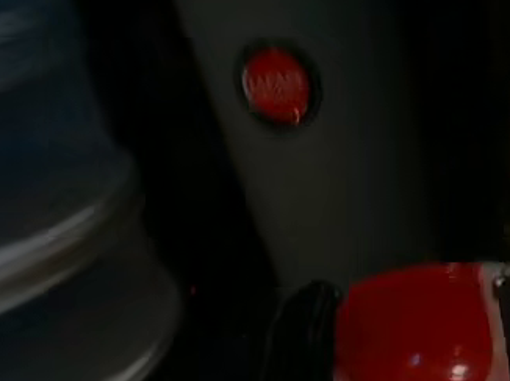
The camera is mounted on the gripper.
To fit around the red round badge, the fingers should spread 3.9 centimetres.
